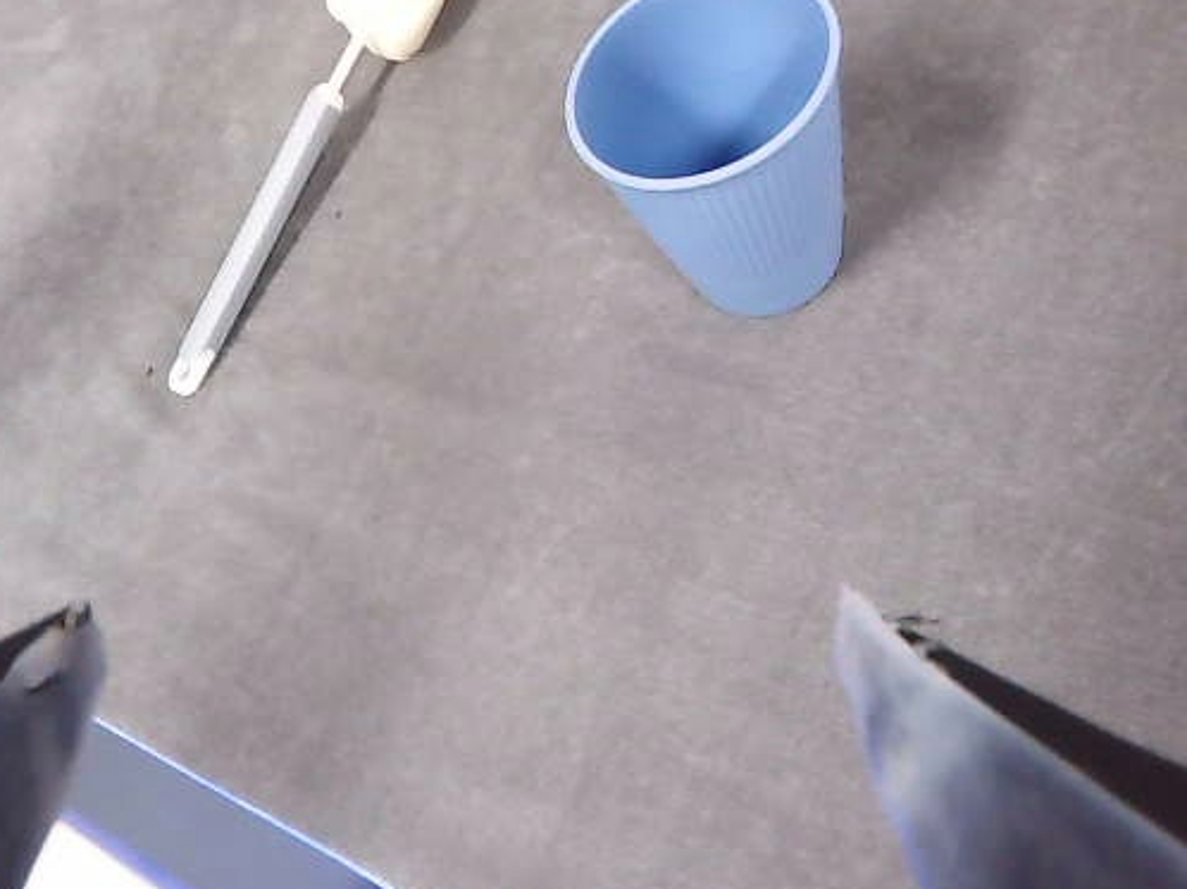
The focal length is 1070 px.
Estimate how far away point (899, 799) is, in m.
0.12
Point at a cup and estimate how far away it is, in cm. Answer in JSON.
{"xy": [704, 94], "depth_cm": 37.9}
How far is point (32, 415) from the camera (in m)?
0.56
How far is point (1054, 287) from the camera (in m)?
0.36
